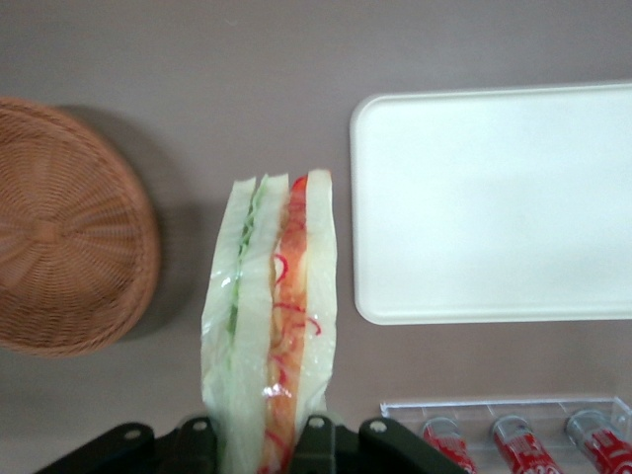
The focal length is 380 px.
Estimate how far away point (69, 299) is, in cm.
47.8
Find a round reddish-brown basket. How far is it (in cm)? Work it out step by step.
Location: (80, 242)
Opposite edges: (79, 122), (79, 354)
Size in the image = 354 − 122 = 232 px
Real size ≈ 26.6 cm
Distance = focal length × real size / size in the image = 380 × 26.6 / 232 = 43.6 cm
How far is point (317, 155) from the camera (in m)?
0.434
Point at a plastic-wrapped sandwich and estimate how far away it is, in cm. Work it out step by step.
Location: (269, 318)
Opposite edges: (202, 321), (334, 321)
Size in the image = 334 − 202 = 132 px
Real size ≈ 5.0 cm
Distance = focal length × real size / size in the image = 380 × 5.0 / 132 = 14.4 cm
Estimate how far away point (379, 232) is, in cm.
44.9
